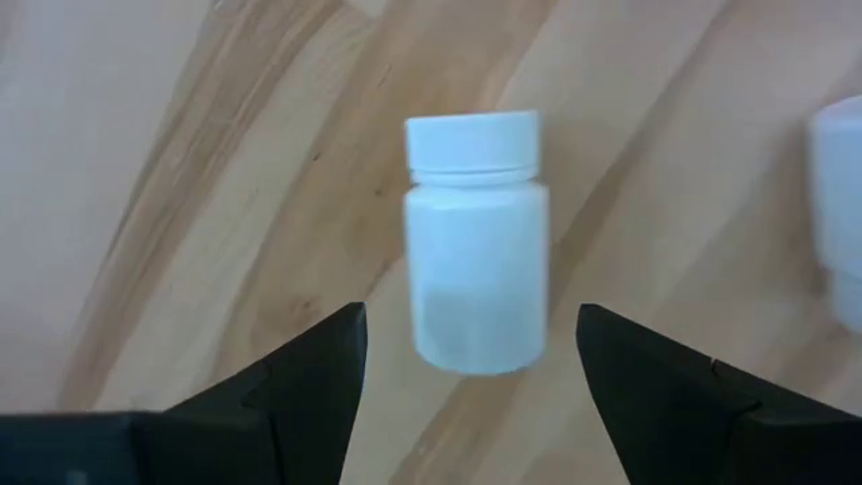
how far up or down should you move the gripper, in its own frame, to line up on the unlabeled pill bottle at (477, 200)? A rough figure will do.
0.03 metres up

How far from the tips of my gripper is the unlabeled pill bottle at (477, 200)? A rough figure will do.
roughly 0.03 metres

